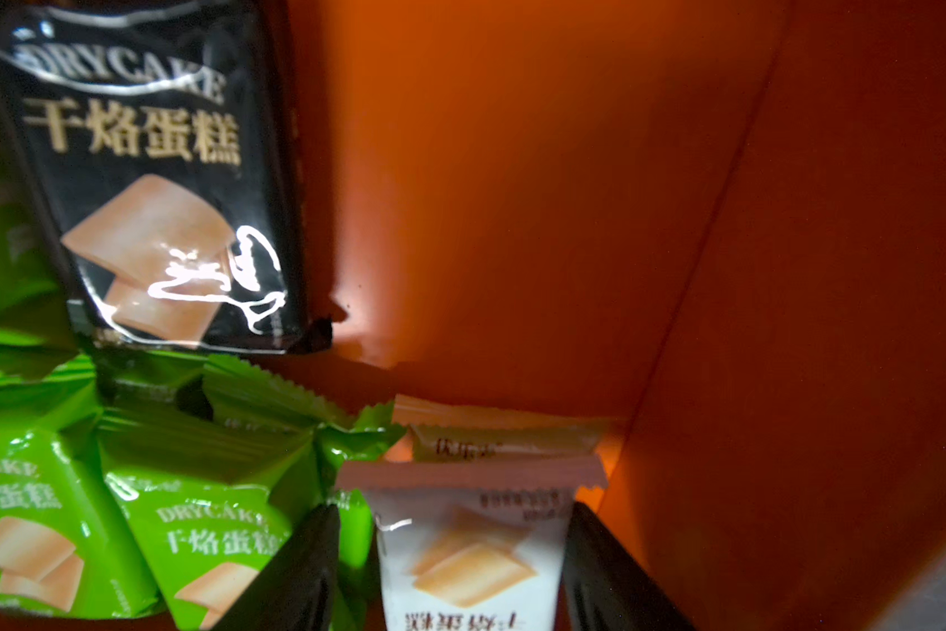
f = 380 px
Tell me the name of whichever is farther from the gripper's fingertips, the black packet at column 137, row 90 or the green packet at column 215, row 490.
the black packet
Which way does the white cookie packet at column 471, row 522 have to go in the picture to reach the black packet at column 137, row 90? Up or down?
up
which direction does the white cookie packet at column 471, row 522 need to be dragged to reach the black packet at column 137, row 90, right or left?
left
